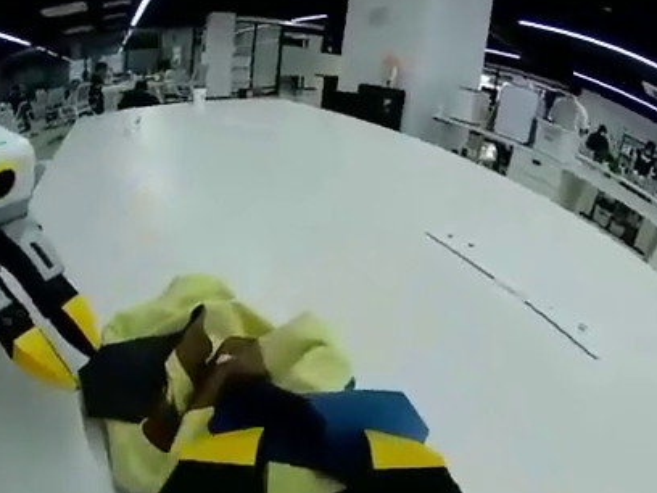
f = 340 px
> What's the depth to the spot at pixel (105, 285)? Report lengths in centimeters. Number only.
28.5
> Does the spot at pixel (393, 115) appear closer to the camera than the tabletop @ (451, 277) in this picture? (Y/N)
N
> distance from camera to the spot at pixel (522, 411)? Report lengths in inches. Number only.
8.7
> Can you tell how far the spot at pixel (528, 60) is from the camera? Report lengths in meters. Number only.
4.346
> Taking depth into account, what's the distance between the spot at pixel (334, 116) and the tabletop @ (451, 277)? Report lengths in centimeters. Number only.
107.6
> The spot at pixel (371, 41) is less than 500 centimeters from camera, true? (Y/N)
Y
